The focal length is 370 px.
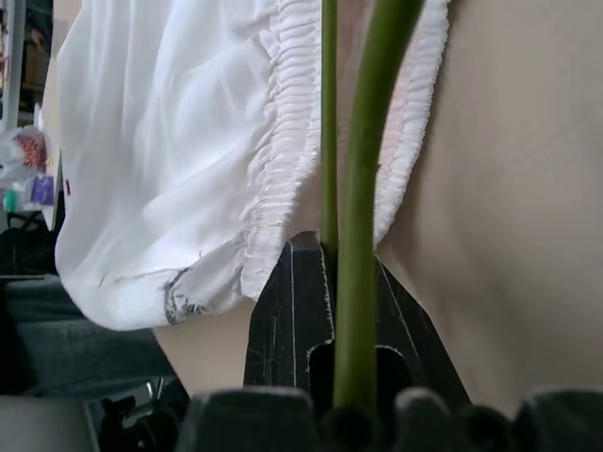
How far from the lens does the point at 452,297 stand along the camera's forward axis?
4.21 inches

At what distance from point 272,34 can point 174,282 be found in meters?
0.099

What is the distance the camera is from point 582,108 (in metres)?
0.087

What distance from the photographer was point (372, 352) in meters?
0.058

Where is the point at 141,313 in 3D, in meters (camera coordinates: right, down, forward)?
(-0.069, 0.040, 0.166)

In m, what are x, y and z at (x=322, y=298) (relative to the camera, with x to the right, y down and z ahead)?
(0.004, 0.013, 0.066)

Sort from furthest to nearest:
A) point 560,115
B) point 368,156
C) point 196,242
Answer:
1. point 196,242
2. point 560,115
3. point 368,156

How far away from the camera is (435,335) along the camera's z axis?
0.209ft

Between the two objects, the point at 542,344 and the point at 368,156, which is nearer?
the point at 368,156

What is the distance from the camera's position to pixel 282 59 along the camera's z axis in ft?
0.433

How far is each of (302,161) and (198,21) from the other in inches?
3.85

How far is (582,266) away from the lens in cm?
8.7

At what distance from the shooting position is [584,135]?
0.286ft

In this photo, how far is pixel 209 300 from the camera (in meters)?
0.137

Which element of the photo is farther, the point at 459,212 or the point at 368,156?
the point at 459,212

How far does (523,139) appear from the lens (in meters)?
0.095

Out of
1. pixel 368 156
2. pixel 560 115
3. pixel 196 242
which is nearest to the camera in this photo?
pixel 368 156

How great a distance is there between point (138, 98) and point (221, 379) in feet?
0.576

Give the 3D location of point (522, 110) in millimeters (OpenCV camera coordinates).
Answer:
(58, -29, 95)

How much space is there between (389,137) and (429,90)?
16mm

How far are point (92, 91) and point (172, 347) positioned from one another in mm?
179

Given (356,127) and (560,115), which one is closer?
(356,127)
